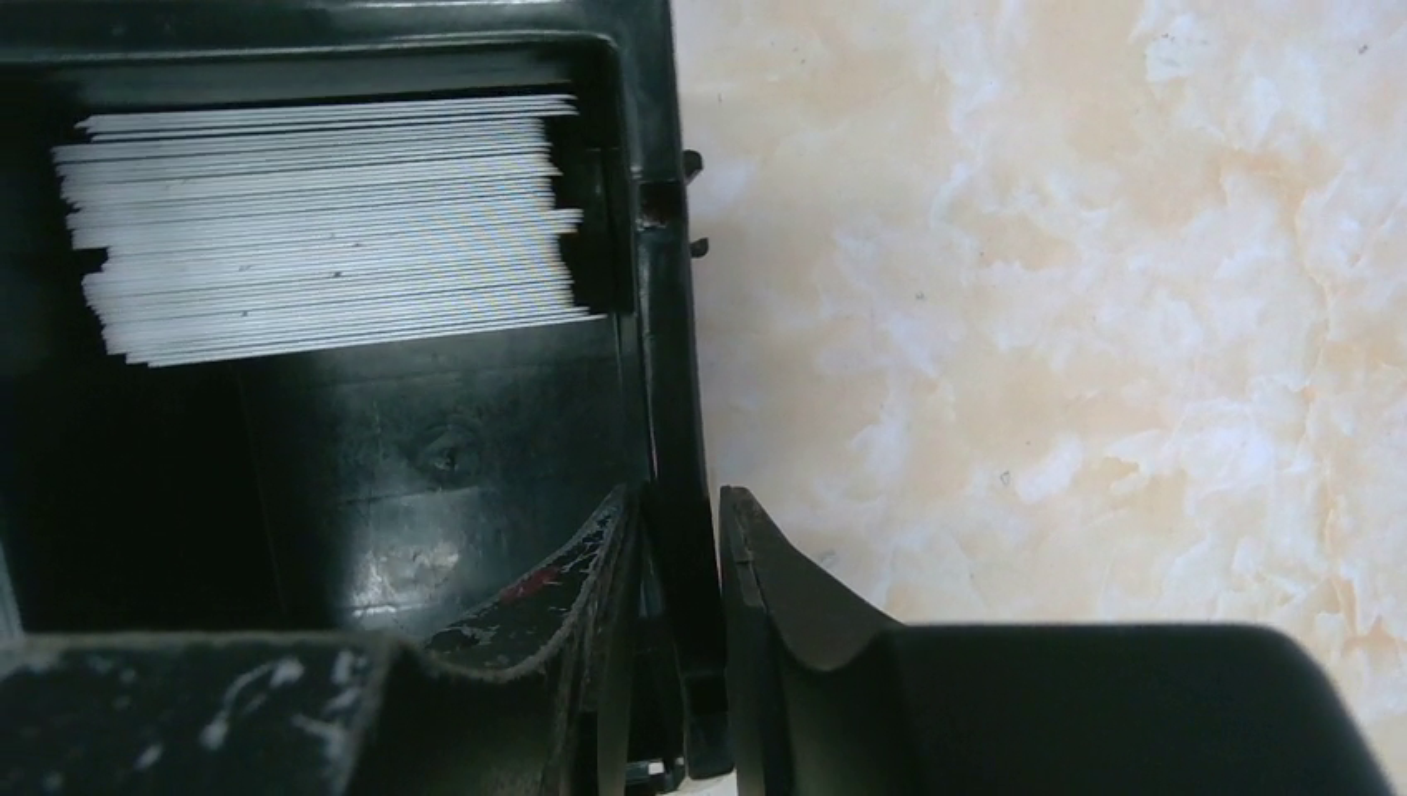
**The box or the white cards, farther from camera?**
the box

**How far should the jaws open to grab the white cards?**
4.2cm

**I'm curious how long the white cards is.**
8.4cm

